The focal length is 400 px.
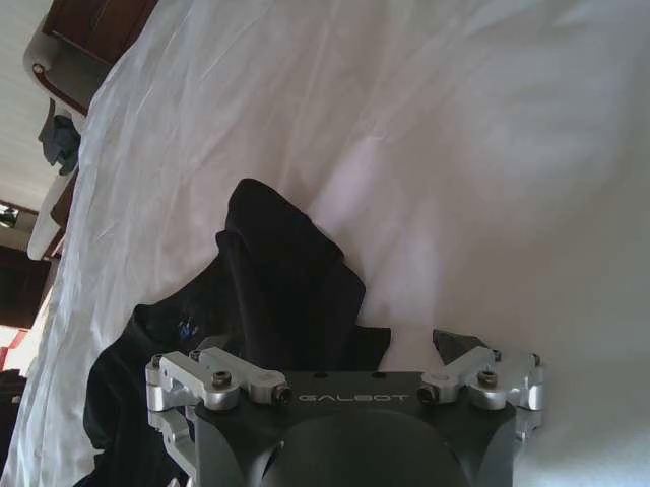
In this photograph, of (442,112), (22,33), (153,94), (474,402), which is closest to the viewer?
(474,402)

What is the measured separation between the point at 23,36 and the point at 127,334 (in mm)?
3417

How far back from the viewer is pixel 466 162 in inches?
8.66

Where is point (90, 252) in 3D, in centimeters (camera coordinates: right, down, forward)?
(-42.4, 1.0, 73.2)

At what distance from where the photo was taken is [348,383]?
13.3 centimetres

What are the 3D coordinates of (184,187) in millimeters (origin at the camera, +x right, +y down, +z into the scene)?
(-172, -75, 503)

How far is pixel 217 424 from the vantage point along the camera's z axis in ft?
0.361

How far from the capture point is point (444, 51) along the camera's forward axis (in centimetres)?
25.4

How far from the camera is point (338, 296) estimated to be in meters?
0.247

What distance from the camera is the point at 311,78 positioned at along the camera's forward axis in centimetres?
37.4

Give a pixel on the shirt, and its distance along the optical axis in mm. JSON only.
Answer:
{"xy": [279, 270], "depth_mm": 273}

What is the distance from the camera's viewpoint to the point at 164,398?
5.99 inches

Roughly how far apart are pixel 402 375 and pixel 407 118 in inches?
7.06

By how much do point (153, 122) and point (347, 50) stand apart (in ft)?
1.600

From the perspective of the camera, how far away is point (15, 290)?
4.221 metres

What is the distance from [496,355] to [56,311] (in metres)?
0.969

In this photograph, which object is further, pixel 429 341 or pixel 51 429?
pixel 51 429
